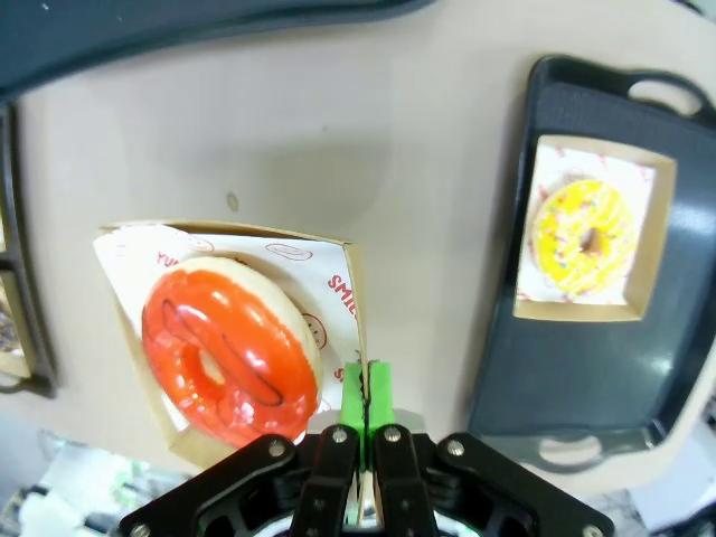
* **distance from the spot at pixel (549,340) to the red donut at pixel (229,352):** 0.31 m
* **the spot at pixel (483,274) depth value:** 0.34 m
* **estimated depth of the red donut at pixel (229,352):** 0.13 m
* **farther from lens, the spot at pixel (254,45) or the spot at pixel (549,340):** the spot at pixel (549,340)
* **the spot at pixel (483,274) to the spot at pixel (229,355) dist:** 0.26 m
